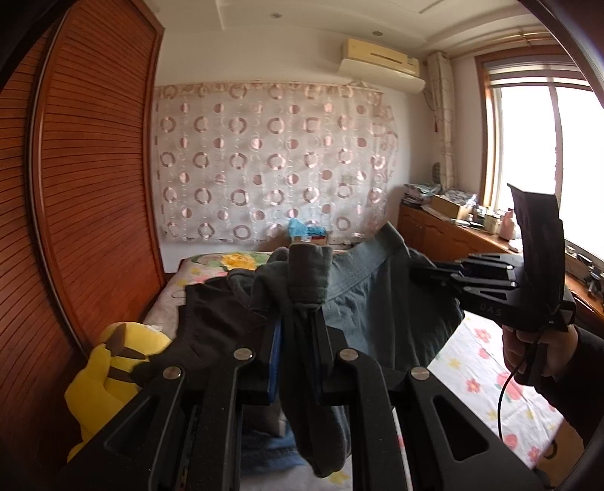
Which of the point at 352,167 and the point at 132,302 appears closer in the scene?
the point at 132,302

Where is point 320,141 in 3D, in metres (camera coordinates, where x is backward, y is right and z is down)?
(-1.881, 0.208, -0.993)

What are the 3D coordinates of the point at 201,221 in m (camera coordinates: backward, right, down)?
(-1.943, -0.842, -0.295)

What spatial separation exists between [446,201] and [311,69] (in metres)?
1.668

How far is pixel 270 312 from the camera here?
0.111m

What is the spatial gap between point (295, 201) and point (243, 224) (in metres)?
0.502

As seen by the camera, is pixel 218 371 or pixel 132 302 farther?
pixel 132 302

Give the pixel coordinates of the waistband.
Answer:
(362, 261)

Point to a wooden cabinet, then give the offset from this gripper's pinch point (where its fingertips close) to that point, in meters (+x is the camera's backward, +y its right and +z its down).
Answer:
(445, 235), offset (-1.526, 1.231, -0.198)

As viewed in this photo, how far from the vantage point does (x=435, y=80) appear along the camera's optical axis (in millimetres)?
1507

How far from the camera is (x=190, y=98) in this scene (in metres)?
1.511

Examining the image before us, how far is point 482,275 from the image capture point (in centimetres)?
17.9

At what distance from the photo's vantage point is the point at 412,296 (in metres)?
0.186

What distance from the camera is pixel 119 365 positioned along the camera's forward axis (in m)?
0.342

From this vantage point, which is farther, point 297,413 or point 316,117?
point 316,117

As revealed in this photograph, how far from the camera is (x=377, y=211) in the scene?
2.180m

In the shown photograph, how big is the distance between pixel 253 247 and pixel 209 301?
1.872m

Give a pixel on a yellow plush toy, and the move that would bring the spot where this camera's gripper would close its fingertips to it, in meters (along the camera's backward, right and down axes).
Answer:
(110, 369), offset (-0.193, -0.384, 0.201)

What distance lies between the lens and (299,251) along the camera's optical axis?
11.2cm

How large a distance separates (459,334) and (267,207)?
6.016 ft
